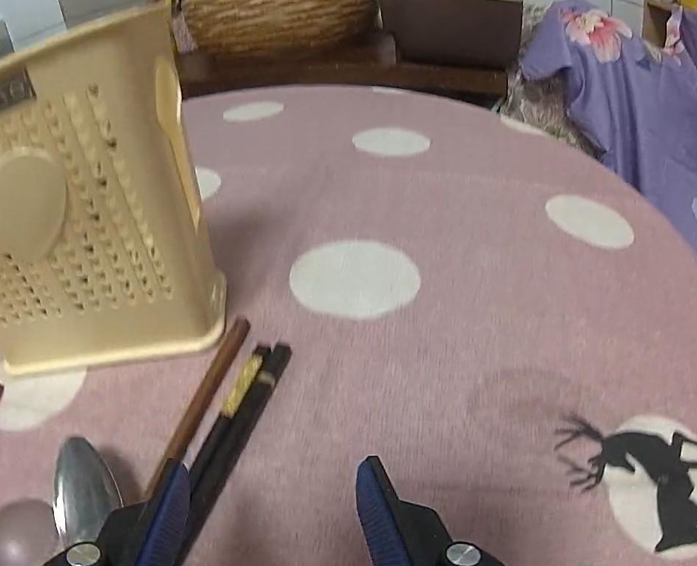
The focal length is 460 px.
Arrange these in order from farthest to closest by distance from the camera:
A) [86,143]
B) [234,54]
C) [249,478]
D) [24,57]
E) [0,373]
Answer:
[234,54] > [0,373] > [249,478] > [86,143] > [24,57]

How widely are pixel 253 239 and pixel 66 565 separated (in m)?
0.241

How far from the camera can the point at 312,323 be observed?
223mm

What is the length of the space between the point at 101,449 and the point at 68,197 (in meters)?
0.108

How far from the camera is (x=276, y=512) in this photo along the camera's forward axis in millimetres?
147

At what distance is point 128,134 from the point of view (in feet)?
0.452

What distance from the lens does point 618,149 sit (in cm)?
60.3

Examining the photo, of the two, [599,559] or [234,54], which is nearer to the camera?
[599,559]

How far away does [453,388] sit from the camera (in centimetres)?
19.0

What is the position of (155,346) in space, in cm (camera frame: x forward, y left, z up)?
(20.6, 9.4, -3.0)

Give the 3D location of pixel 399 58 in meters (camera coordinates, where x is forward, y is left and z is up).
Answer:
(0.695, -0.098, 0.376)

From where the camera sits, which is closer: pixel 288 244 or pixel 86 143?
pixel 86 143

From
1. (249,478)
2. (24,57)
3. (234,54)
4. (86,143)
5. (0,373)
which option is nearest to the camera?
(24,57)

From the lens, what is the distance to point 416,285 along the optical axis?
24.4cm

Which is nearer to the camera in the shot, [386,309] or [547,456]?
[547,456]

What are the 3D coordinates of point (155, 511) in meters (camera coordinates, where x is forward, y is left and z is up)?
(0.080, 0.040, -0.047)

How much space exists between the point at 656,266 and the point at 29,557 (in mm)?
385

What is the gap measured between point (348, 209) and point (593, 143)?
0.531 metres

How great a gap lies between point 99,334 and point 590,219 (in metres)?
0.325

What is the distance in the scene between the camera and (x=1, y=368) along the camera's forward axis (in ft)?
0.670

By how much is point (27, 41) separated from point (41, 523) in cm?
99.7

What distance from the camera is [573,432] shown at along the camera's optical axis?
169 mm

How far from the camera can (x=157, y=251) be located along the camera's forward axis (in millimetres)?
175
